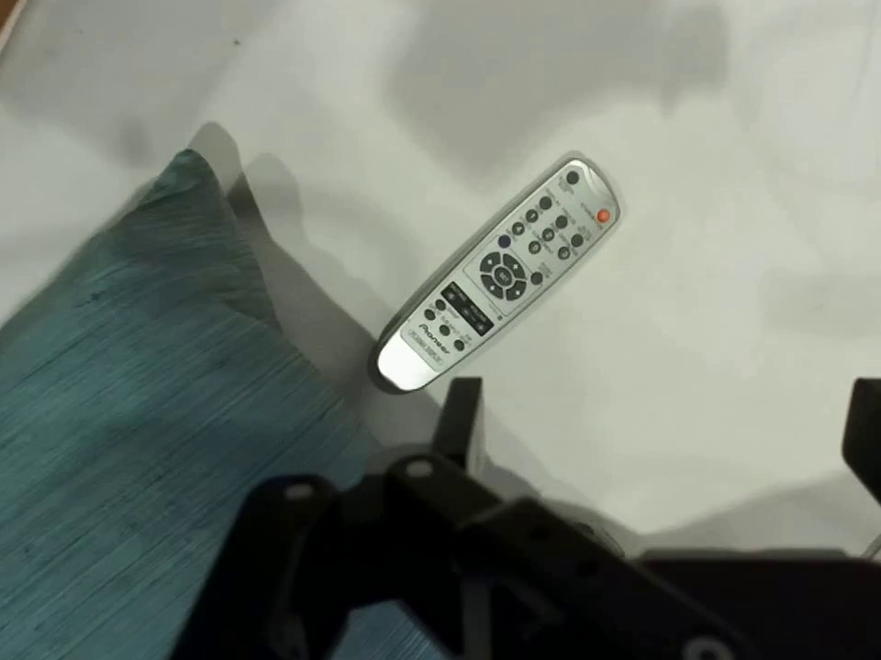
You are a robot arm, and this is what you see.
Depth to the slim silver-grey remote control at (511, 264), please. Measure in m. Approximately 0.37 m.
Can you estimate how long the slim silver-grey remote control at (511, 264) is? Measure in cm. around 17 cm
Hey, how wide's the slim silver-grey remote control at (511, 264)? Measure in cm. Best guess: 5 cm.
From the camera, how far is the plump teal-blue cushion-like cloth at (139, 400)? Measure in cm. I'd say 27 cm.
